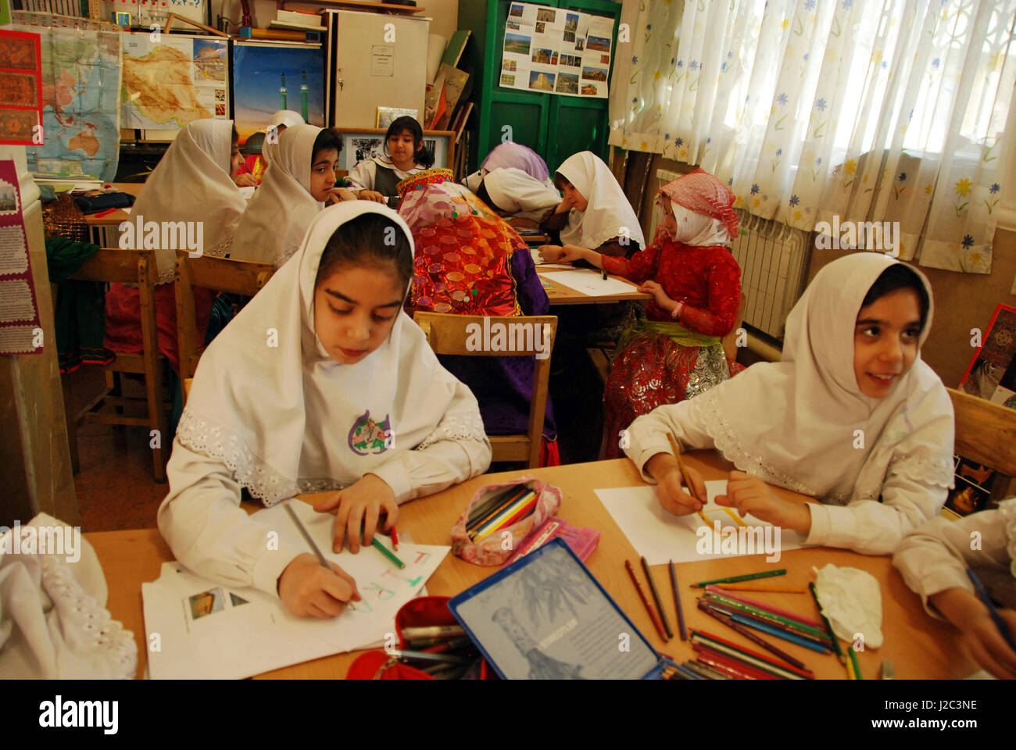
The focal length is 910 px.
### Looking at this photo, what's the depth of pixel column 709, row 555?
1151 millimetres

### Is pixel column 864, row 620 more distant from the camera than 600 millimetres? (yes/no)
yes

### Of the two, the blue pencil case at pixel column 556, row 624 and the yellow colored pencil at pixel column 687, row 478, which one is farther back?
the yellow colored pencil

